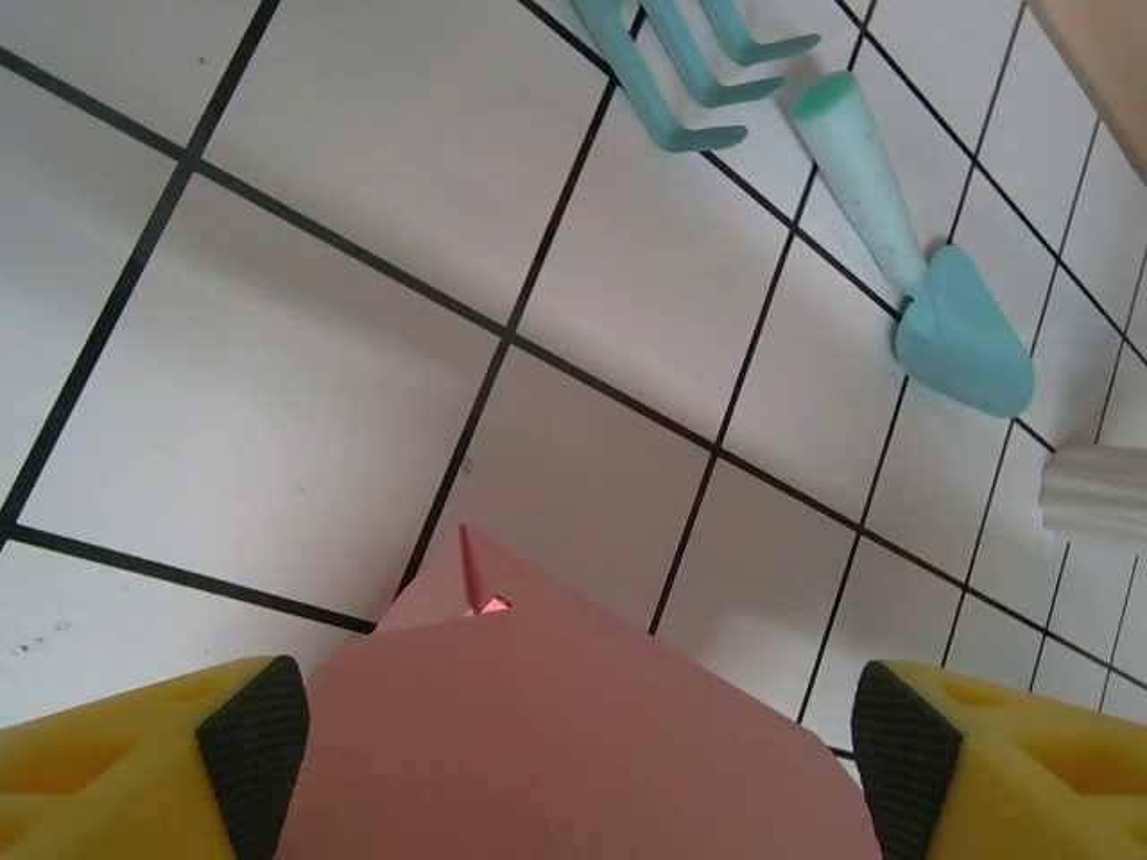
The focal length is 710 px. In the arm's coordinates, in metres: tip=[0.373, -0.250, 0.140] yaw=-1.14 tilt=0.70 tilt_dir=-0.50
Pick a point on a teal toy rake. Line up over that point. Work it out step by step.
Teal toy rake: at (692, 54)
Spot straight below the gripper: (322, 528)
Error right in the image ~ 0.133 m
Error up in the image ~ 0.161 m
Image right, in the arm's axes = (cos(yaw), sin(yaw)) = (cos(-1.14), sin(-1.14)) = (0.418, -0.909)
Image up, in the arm's axes = (-sin(yaw), cos(yaw)) = (0.909, 0.418)
Move = error right * image right + error up * image up = 0.133 * (0.418, -0.909) + 0.161 * (0.909, 0.418) = (0.202, -0.054) m
New position = tip + move = (0.373, -0.250) + (0.202, -0.054) = (0.575, -0.304) m
Length of the move = sqrt(0.202**2 + (-0.054)**2) = 0.209 m
Lined up before the move (within 0.02 m)? 0.209 >= 0.02, so no
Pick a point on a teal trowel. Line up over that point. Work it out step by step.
Teal trowel: at (914, 251)
Spot straight below the gripper: (322, 528)
Error right in the image ~ 0.245 m
Error up in the image ~ 0.099 m
Image right, in the arm's axes = (cos(yaw), sin(yaw)) = (cos(-1.14), sin(-1.14)) = (0.418, -0.909)
Image up, in the arm's axes = (-sin(yaw), cos(yaw)) = (0.909, 0.418)
Move = error right * image right + error up * image up = 0.245 * (0.418, -0.909) + 0.099 * (0.909, 0.418) = (0.192, -0.181) m
New position = tip + move = (0.373, -0.250) + (0.192, -0.181) = (0.565, -0.431) m
Length of the move = sqrt(0.192**2 + (-0.181)**2) = 0.264 m
Lined up before the move (within 0.02 m)? 0.264 >= 0.02, so no
